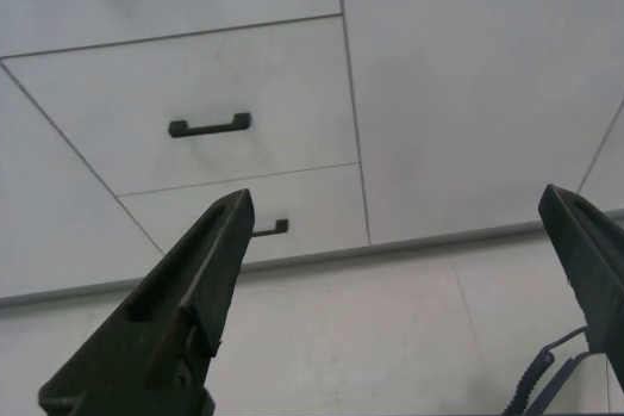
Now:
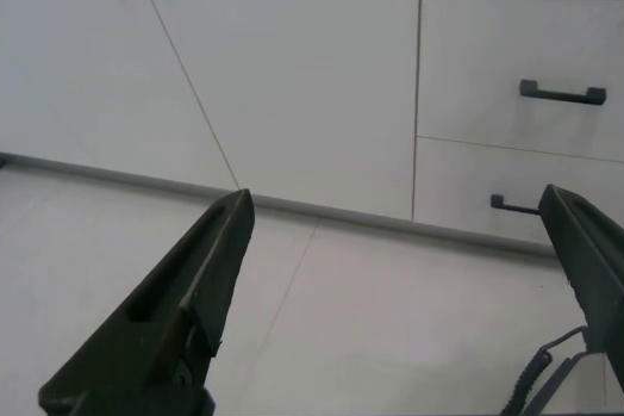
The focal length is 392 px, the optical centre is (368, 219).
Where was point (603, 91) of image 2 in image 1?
[247, 115]
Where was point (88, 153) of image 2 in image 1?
out of view
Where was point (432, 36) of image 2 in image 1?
[44, 102]
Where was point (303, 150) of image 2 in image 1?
[7, 243]
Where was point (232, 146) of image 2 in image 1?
out of view
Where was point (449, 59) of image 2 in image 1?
[80, 120]
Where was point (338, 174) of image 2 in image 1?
[67, 254]
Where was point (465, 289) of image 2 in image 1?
[257, 322]
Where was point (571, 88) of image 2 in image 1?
[218, 119]
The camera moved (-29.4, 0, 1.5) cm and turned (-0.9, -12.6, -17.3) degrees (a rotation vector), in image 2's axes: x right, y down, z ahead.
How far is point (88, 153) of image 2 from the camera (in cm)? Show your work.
Same point in image 1: out of view, so can't triangulate
Estimated depth ≈ 89.6 cm
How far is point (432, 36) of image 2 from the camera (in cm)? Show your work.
Same point in image 1: (44, 102)
Lens distortion: too large to triangulate
Estimated depth ≈ 49.2 cm
